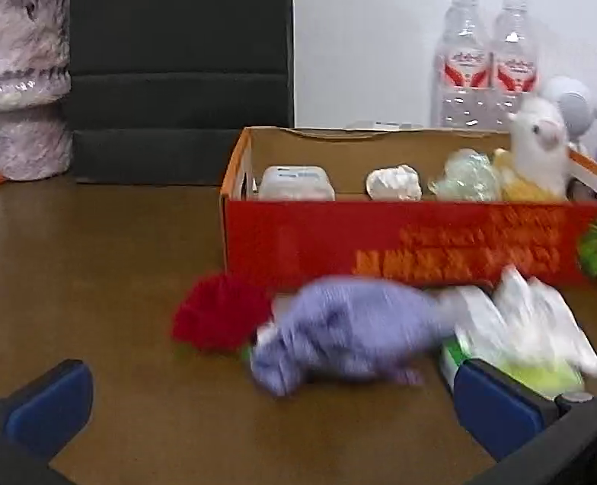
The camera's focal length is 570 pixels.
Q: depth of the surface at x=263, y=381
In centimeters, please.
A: around 27.3 cm
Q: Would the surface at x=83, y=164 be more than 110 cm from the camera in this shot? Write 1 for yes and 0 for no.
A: 0
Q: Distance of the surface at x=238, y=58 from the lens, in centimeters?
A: around 56.6 cm
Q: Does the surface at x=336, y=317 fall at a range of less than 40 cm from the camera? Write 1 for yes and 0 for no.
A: 1
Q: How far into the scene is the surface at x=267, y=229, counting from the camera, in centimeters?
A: around 36.5 cm
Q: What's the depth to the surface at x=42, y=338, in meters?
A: around 0.327 m
